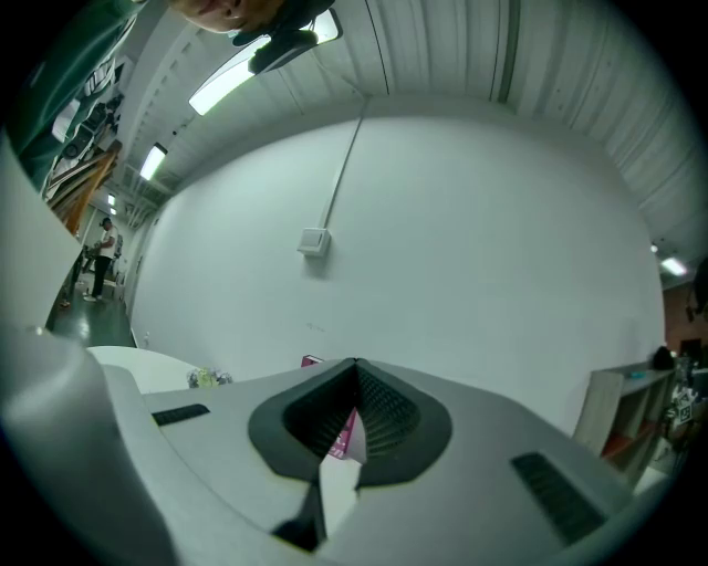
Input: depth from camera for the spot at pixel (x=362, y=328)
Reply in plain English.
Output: It's 44.0 cm away.
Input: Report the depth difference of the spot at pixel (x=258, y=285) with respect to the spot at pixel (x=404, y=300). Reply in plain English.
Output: By about 14.8 cm.
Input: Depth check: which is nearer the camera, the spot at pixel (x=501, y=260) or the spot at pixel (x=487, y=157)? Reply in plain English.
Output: Going with the spot at pixel (x=501, y=260).
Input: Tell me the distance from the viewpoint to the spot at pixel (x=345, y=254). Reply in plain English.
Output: The camera is 51.1 cm from the spot at pixel (x=345, y=254).
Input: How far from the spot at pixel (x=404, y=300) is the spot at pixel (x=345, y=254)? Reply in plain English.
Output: Roughly 22.4 cm in a straight line.
